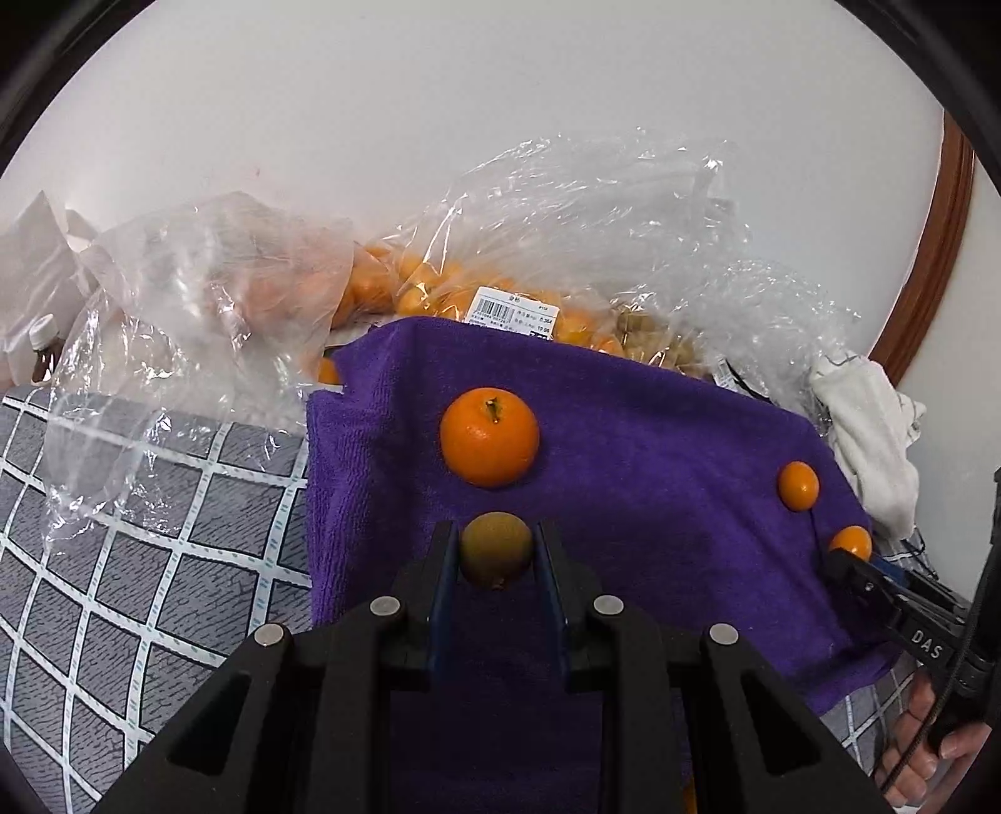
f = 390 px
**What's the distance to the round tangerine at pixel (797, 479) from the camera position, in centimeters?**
About 20.2 cm from the camera.

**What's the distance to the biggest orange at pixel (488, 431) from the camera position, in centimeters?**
About 15.0 cm from the camera.

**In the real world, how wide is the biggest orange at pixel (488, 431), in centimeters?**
4.1 cm wide.

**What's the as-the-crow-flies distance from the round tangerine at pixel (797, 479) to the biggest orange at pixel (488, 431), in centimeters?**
21.9 cm

